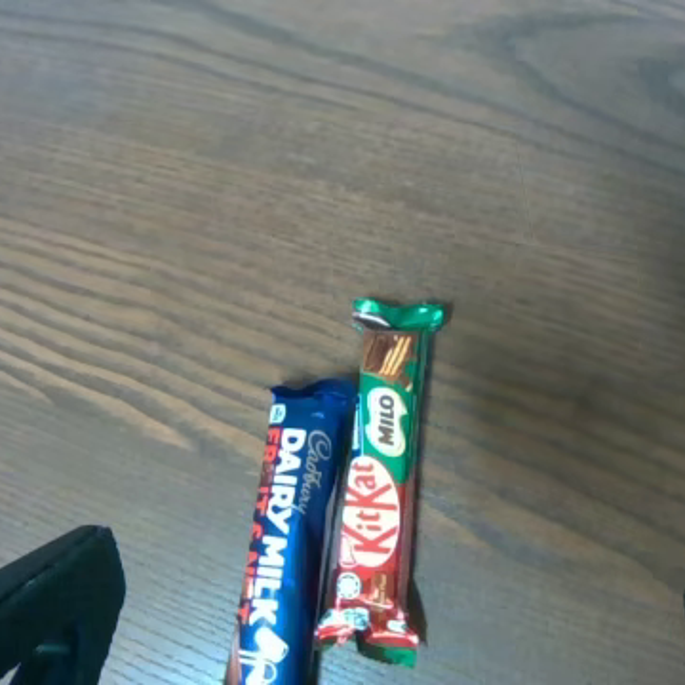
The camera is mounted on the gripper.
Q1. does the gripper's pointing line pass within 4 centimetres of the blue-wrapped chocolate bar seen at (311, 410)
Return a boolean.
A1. False

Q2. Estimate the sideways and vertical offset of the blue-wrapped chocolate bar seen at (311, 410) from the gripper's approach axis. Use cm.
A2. 3 centimetres to the left / 6 centimetres down

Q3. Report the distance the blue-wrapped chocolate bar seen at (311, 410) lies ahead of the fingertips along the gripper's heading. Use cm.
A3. 14 centimetres

